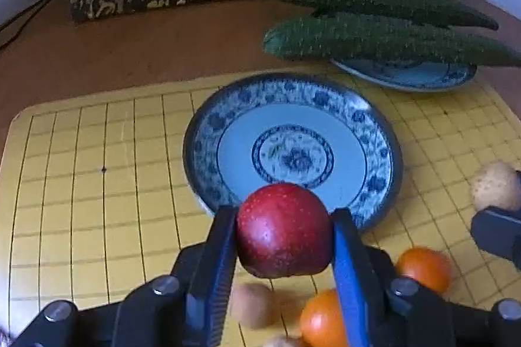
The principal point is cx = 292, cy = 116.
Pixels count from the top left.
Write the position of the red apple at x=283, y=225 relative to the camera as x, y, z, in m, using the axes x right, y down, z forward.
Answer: (0.001, 0.030, 0.103)
